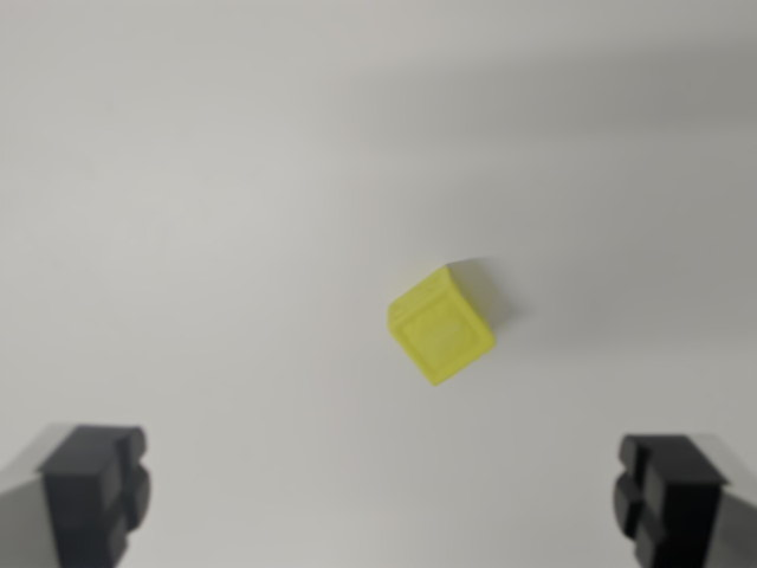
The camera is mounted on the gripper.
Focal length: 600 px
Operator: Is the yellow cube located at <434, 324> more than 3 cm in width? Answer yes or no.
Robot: Yes
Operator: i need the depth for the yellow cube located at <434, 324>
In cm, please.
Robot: 39.9
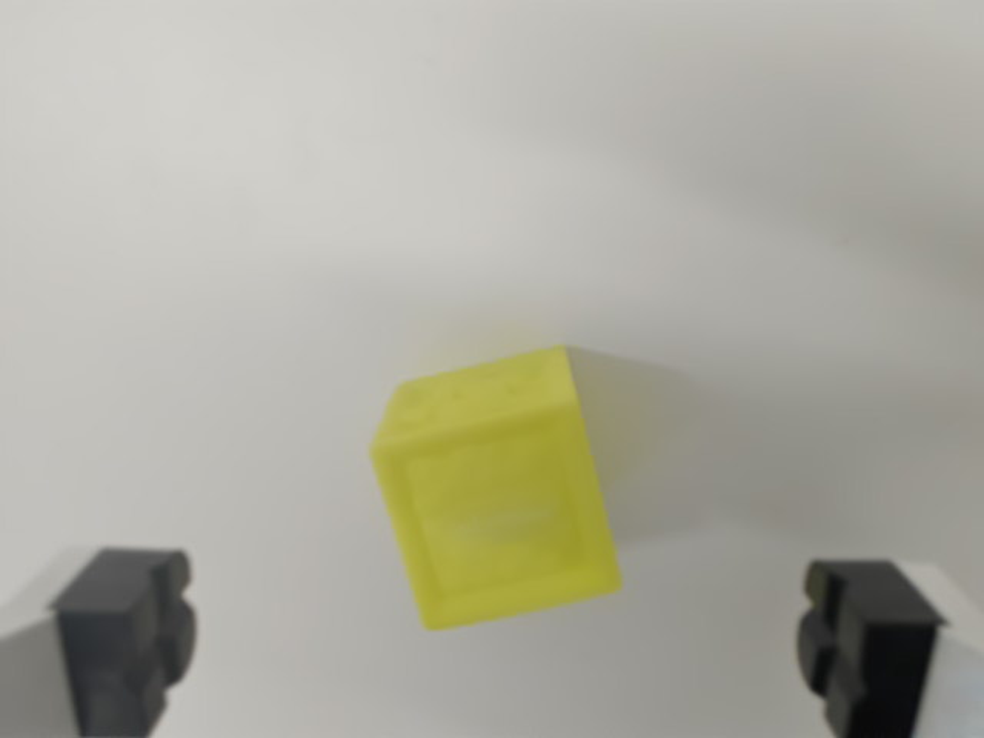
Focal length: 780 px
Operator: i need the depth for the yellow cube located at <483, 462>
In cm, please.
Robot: 19.2
